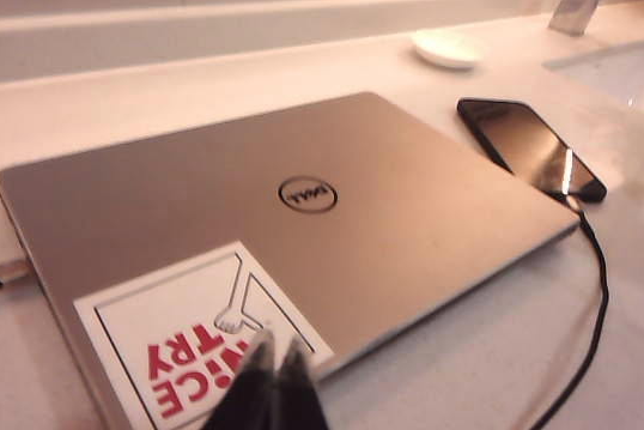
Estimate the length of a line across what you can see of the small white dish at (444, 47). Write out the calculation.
Physical size ≈ 9.0 cm
Opposite edges: (413, 42), (480, 55)
Apparent size = √((480 - 413)² + (55 - 42)²) = 68 px
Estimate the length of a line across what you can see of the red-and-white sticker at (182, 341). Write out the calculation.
Physical size ≈ 8.9 cm
Opposite edges: (109, 377), (284, 293)
Apparent size = √((284 - 109)² + (377 - 293)²) = 194 px
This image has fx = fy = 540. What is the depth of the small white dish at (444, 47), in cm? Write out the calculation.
Distance = focal length · physical size / apparent size = 540 · 9.0 / 68 = 71.5 cm
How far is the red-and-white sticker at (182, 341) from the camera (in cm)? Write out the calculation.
Distance = focal length · physical size / apparent size = 540 · 8.9 / 194 = 24.8 cm
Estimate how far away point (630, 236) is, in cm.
41.4
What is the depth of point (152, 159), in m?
0.374
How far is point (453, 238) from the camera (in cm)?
34.7
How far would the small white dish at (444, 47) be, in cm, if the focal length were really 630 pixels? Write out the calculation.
Distance = focal length · physical size / apparent size = 630 · 9.0 / 68 = 83.4 cm
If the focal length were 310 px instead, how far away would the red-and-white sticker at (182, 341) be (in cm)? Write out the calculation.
Distance = focal length · physical size / apparent size = 310 · 8.9 / 194 = 14.2 cm
